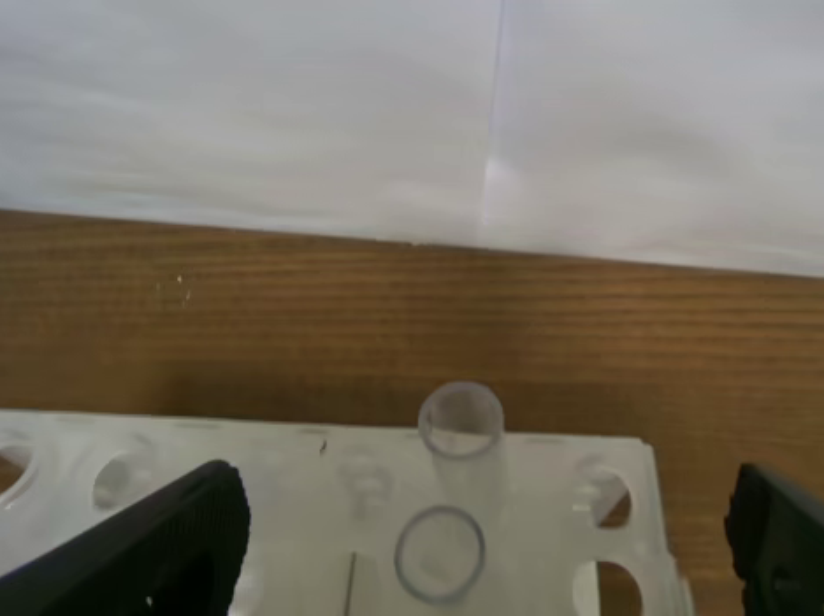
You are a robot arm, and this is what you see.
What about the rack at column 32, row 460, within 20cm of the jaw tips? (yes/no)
yes
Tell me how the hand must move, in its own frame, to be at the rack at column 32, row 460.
11.7cm left, 2.7cm down, 3.6cm forward
